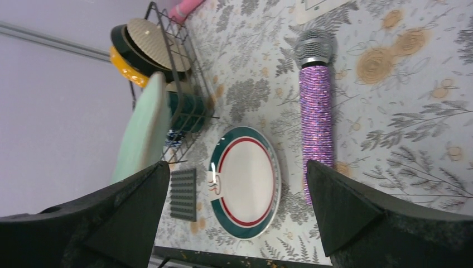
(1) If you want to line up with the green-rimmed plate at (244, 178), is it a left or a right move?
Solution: right
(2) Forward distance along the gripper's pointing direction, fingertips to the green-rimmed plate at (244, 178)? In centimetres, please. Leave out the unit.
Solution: 15.3
